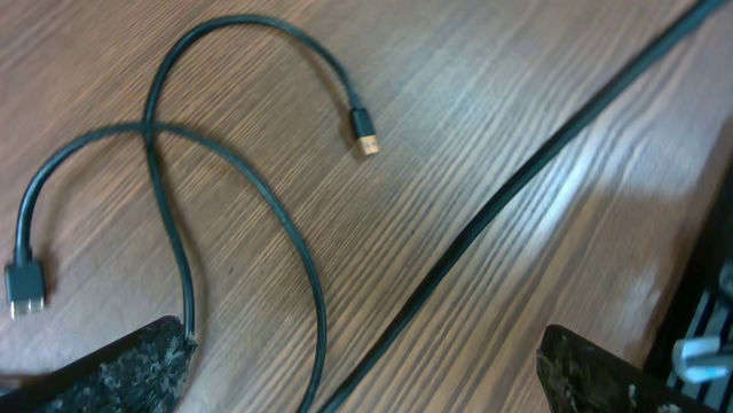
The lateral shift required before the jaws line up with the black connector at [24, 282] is eighteen centimetres to the left.
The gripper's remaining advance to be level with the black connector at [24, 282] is eight centimetres.
